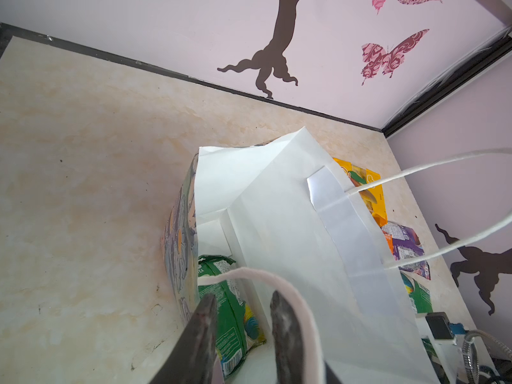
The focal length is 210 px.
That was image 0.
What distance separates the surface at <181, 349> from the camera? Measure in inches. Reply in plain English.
Somewhere near 2.5 in.

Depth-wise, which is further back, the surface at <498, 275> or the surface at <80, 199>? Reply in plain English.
The surface at <498, 275> is farther.

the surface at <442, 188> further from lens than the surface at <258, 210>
yep

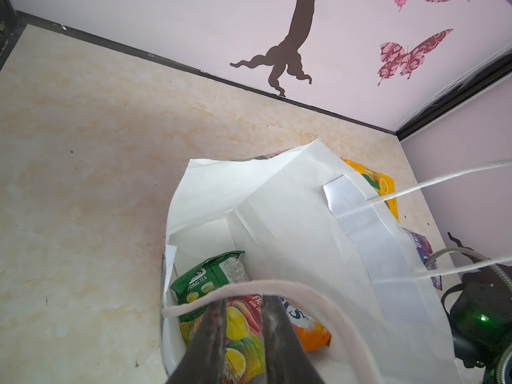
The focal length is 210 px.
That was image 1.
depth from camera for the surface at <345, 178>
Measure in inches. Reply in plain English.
Somewhere near 7.9 in.

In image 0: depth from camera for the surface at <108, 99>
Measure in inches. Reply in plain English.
I'd say 16.3 in.

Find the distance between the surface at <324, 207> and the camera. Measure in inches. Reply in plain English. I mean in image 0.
8.5 in or so.

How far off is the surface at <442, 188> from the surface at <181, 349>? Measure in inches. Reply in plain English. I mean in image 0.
It comes to 37.7 in.

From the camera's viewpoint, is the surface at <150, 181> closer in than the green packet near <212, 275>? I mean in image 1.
nope

